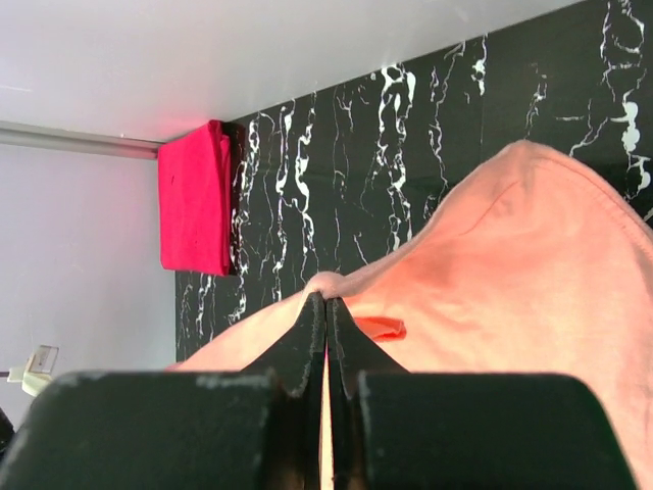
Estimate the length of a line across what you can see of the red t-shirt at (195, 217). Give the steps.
Actual size ≈ 21.9 cm
Edge pixels: (193, 131), (197, 272)
Apparent size = √((197 - 193)² + (272 - 131)²) = 141 px
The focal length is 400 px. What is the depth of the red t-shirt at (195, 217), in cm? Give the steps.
Distance from the camera = focal length × actual size / apparent size = 400 × 21.9 / 141 = 62.1 cm
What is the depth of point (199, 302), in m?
0.675
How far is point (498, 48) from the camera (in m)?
0.290
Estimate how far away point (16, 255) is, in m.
0.622
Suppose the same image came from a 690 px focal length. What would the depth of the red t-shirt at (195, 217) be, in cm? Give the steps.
Distance from the camera = focal length × actual size / apparent size = 690 × 21.9 / 141 = 107.2 cm
